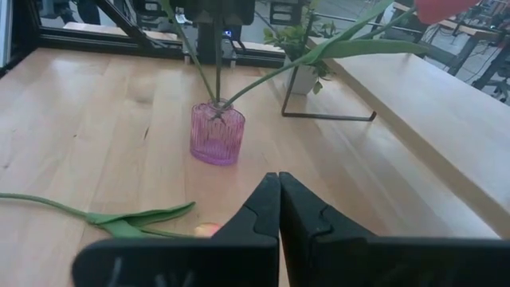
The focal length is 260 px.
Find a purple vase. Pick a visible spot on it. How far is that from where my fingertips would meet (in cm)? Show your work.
Where the fingertips would meet: at (278, 186), depth ≈ 10.9 cm
Purple vase: at (217, 127), depth ≈ 31.5 cm
Forward = object depth - fingertip depth = 31.5 - 10.9 = 20.6 cm
Right of the fingertips ≈ -5.5 cm
Down from the fingertips ≈ -3.6 cm
Straight-line distance = √(forward² + right² + down²) = √(20.6² + (-5.5)² + (-3.6)²) = 21.6 cm
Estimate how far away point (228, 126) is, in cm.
31.6
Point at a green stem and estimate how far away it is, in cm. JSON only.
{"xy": [78, 214], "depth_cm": 25.1}
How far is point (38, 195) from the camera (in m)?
0.259
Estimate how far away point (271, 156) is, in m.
0.382
